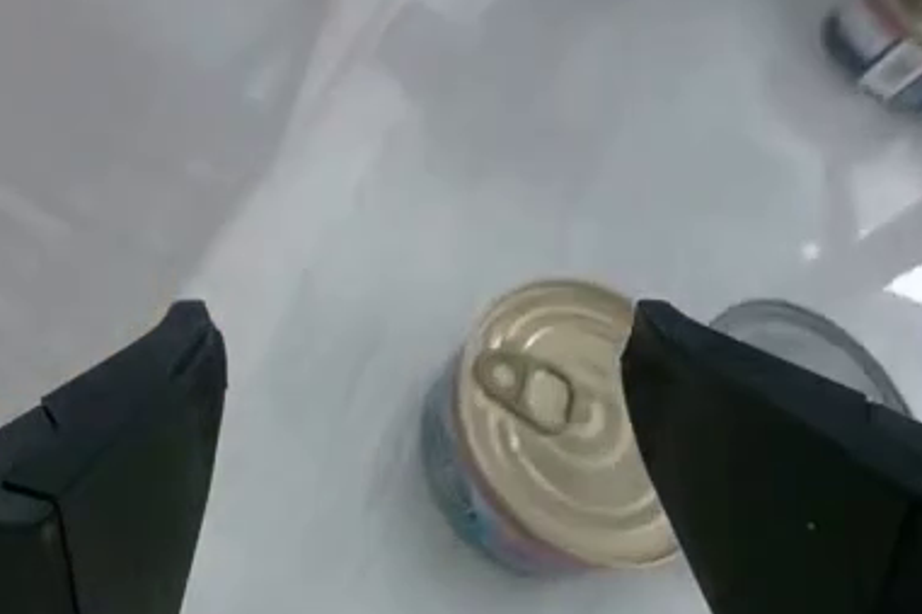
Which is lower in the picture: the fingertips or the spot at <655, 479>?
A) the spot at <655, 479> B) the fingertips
A

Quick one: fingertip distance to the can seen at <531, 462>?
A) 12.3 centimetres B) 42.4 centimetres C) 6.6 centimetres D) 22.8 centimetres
A

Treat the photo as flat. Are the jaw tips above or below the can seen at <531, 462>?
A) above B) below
A

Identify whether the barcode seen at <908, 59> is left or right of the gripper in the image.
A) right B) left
A

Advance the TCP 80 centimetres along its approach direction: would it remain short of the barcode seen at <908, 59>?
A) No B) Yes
A

